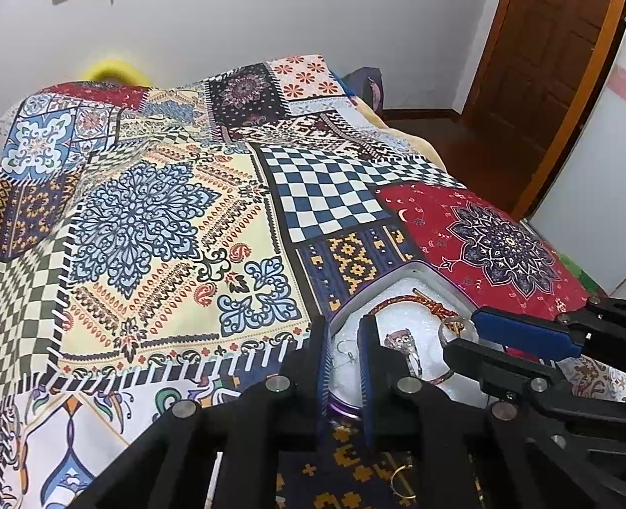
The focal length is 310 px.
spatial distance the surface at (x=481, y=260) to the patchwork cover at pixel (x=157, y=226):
252 millimetres.
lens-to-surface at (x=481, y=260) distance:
219 millimetres.
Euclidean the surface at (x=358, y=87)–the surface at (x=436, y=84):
801 millimetres.
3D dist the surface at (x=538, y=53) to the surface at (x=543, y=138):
516 millimetres.
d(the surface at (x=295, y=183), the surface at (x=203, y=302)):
130 millimetres.
